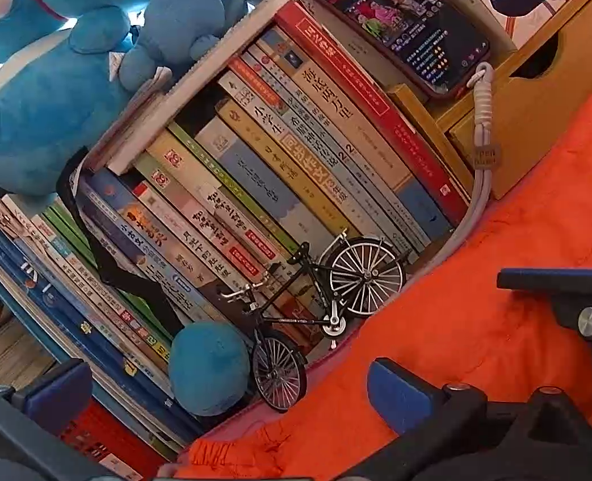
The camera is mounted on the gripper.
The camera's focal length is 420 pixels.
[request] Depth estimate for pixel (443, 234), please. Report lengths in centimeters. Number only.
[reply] 36.1
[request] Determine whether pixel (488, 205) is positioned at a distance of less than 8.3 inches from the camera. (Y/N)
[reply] N
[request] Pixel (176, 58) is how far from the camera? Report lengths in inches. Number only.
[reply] 12.5
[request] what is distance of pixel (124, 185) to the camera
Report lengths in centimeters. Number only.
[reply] 32.9
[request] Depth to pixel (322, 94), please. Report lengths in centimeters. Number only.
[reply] 32.4
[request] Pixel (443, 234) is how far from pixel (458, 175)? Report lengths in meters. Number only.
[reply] 0.064
